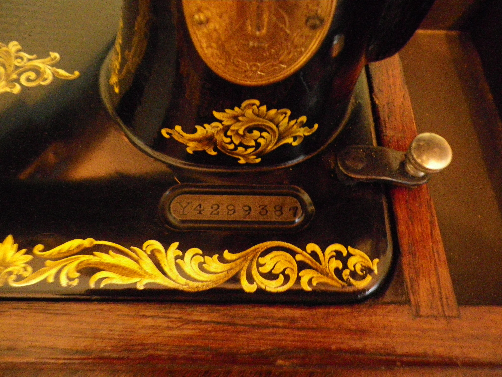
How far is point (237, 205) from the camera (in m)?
0.130
